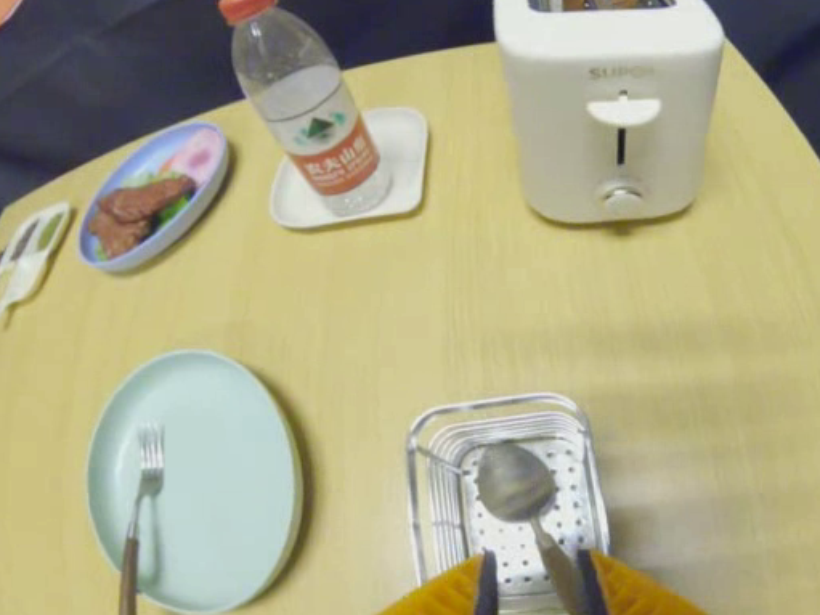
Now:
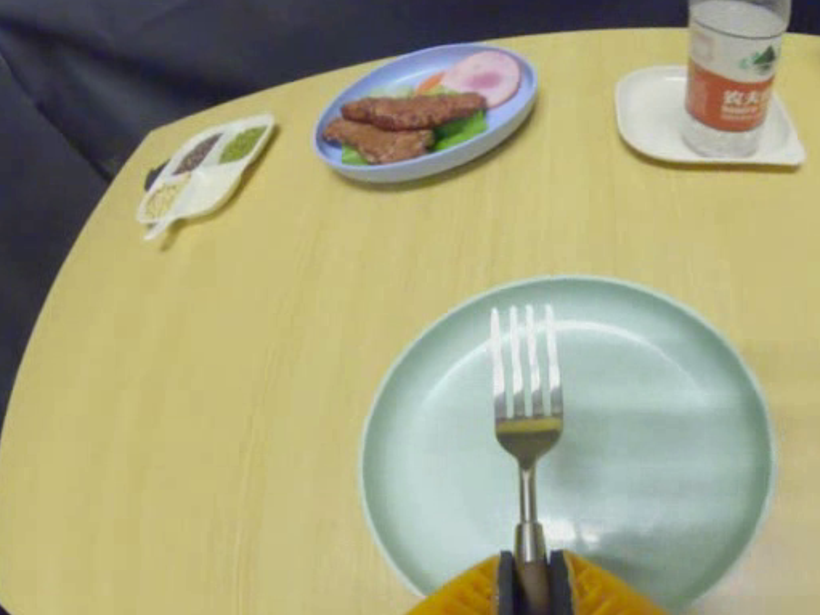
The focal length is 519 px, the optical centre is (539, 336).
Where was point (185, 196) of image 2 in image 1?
[14, 282]
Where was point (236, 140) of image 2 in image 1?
[46, 227]
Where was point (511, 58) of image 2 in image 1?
[218, 134]
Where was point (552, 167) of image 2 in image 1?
[221, 243]
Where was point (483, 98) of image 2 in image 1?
[191, 180]
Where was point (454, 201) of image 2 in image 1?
[159, 281]
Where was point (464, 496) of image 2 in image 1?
[144, 517]
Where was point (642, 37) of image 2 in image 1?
[349, 79]
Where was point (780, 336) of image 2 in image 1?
[345, 390]
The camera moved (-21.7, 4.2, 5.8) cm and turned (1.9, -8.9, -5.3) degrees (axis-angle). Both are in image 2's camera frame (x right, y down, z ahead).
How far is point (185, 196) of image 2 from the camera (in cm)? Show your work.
Same point in image 1: (14, 282)
Lens distortion: too large to triangulate
Depth ≈ 40.5 cm
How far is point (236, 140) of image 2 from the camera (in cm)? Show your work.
Same point in image 1: (46, 227)
Lens distortion: too large to triangulate
Depth ≈ 43.9 cm
